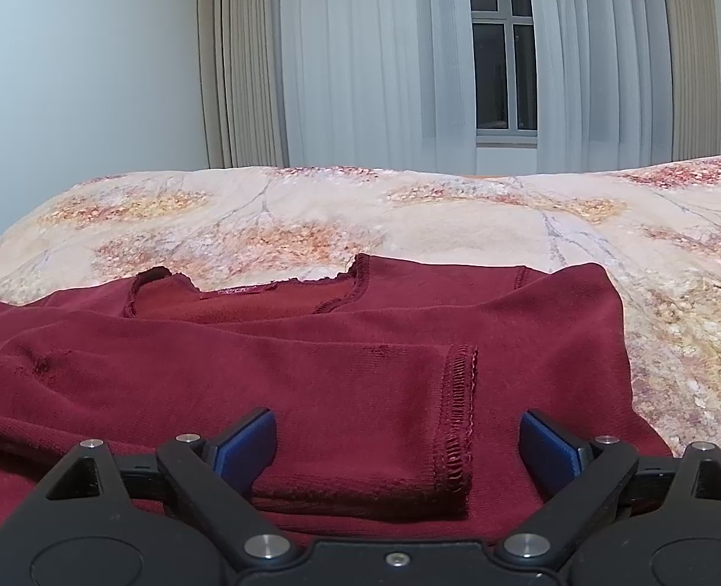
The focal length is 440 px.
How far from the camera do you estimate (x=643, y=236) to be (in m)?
0.315

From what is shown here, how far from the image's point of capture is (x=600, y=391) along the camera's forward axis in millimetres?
134

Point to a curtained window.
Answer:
[500, 76]

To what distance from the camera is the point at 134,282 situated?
0.976 ft

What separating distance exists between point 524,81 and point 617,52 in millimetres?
824

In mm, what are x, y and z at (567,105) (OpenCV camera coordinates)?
(1103, -1039, 2073)

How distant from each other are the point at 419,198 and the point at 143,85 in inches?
82.17

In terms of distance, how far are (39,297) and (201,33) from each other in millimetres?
2613

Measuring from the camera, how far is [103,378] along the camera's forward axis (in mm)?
169

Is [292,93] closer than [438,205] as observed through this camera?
No

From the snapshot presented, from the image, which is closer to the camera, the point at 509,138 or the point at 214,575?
the point at 214,575

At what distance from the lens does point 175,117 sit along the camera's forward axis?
2188 mm

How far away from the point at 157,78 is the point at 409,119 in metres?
1.407

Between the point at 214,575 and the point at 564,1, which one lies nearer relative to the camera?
the point at 214,575

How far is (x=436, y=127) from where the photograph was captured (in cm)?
230.2

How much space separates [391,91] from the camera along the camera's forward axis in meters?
2.273

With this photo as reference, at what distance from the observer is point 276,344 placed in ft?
0.627

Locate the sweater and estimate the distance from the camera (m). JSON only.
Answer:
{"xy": [275, 372], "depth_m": 0.176}

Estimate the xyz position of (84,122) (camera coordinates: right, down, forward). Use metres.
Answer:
(-1.220, -0.749, 1.559)
